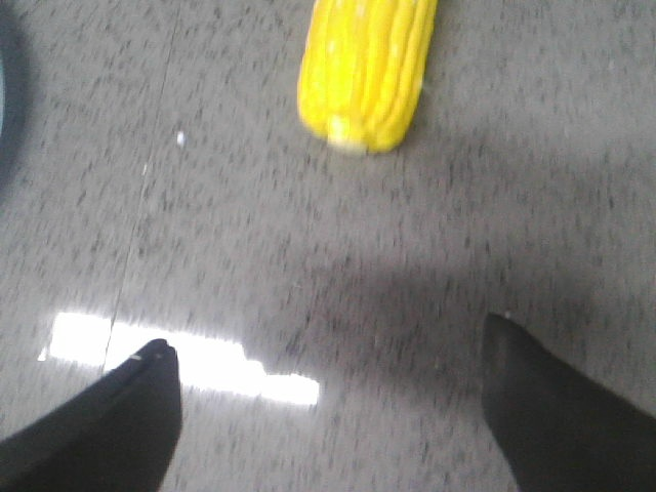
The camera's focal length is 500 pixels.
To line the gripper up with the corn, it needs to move 0.4 inches to the right.
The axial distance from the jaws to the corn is 4.5 inches.
